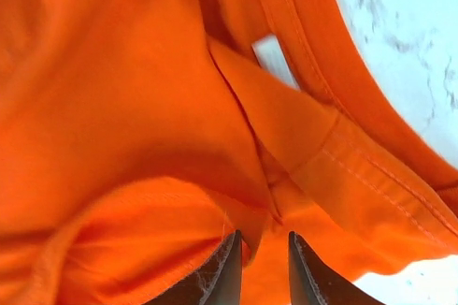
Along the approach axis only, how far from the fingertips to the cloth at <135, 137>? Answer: 43mm.
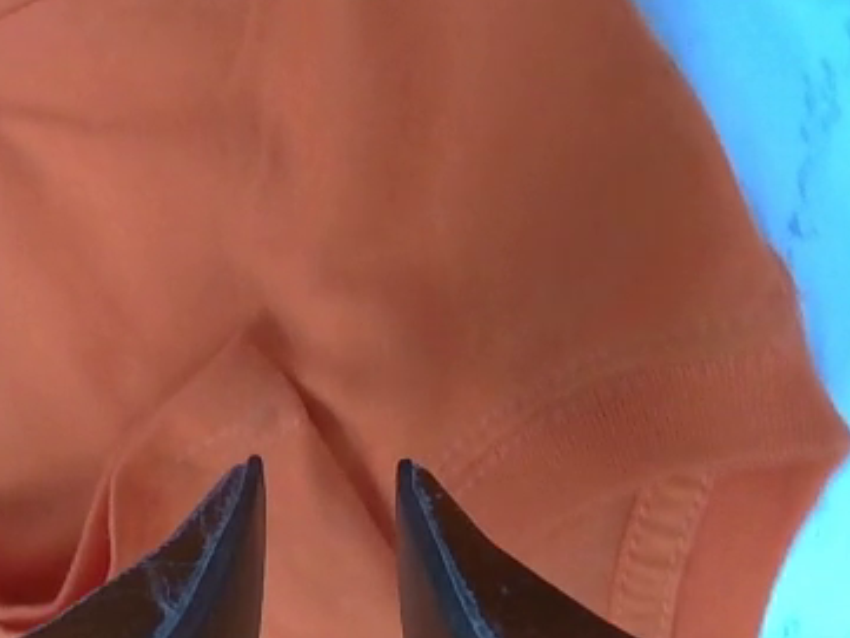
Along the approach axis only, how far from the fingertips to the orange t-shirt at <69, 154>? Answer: 63mm.
